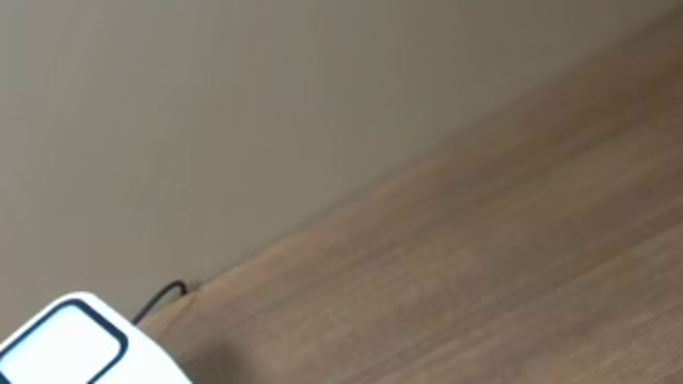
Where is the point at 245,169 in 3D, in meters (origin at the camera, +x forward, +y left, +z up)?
(0.620, 0.078, 0.018)

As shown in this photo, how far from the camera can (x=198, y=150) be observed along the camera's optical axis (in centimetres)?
60.8

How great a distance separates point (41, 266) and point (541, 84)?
0.436 meters

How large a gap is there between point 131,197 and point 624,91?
0.383m

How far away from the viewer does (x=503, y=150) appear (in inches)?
22.50

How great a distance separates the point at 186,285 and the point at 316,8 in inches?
9.98

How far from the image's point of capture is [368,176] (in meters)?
0.641

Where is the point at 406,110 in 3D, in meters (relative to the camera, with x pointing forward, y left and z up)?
(0.625, -0.052, 0.066)

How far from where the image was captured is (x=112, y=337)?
468 millimetres

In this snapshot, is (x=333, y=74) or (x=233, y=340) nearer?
(x=233, y=340)

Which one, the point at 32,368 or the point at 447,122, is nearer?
the point at 32,368

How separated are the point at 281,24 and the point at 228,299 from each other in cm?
21.5

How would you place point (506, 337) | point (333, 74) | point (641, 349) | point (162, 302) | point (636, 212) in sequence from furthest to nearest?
point (162, 302), point (333, 74), point (636, 212), point (506, 337), point (641, 349)

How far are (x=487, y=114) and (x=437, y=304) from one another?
0.236 metres

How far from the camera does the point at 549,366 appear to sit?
1.190ft

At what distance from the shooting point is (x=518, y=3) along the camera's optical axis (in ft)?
1.994

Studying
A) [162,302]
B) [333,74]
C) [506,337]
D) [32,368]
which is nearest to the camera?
[506,337]

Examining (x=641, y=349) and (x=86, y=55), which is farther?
(x=86, y=55)

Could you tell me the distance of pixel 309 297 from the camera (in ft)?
1.759

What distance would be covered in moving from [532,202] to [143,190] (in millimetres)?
305

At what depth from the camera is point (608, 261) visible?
405 millimetres

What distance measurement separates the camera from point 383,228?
56.2 cm

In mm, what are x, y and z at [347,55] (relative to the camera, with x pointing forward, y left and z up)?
(600, -4, 106)
